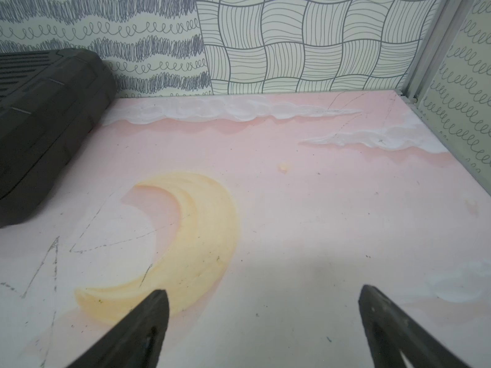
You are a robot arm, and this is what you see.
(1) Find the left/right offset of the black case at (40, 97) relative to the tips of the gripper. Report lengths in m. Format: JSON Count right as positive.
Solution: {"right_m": -0.251}
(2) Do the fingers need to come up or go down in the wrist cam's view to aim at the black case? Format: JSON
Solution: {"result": "up"}
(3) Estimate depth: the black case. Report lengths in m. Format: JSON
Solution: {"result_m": 0.233}
